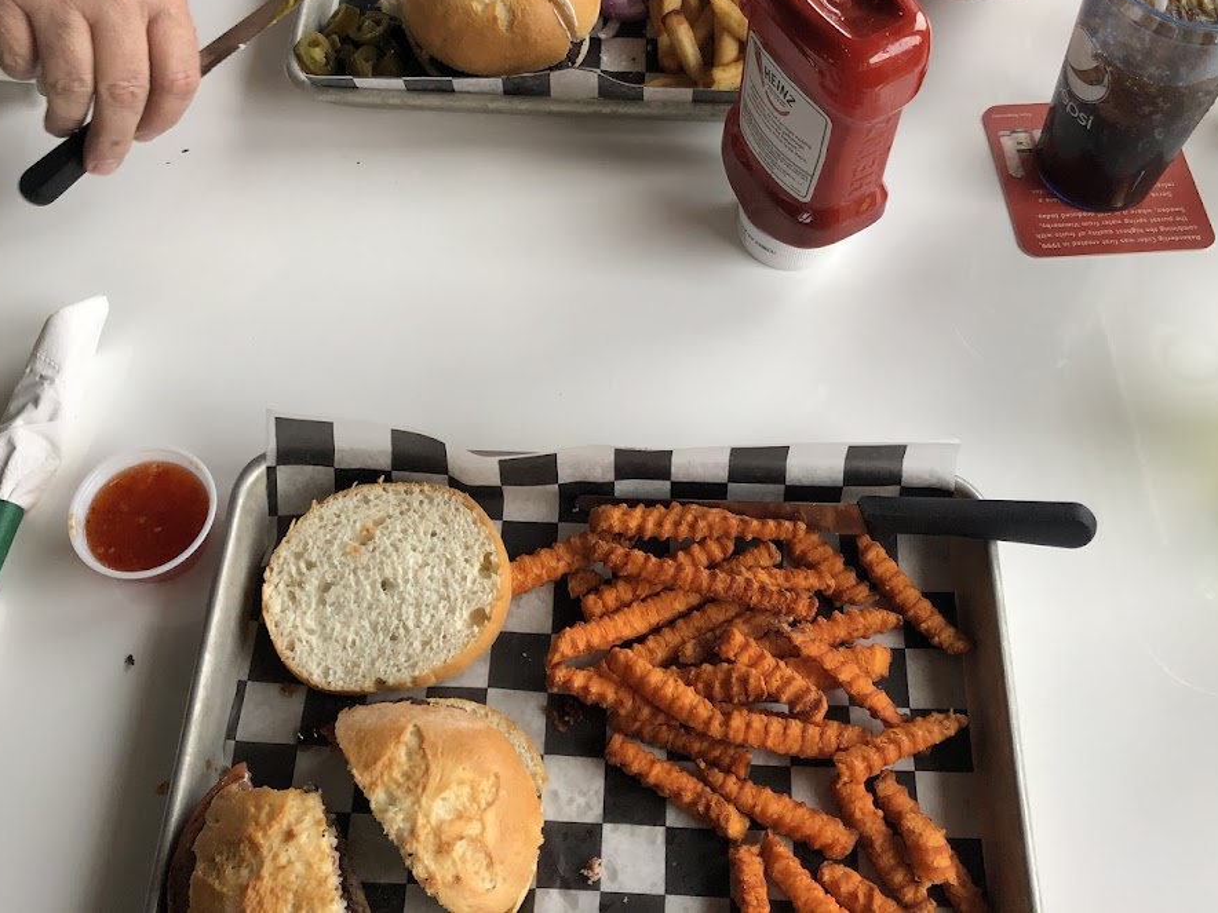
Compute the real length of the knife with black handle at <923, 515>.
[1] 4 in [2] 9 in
2
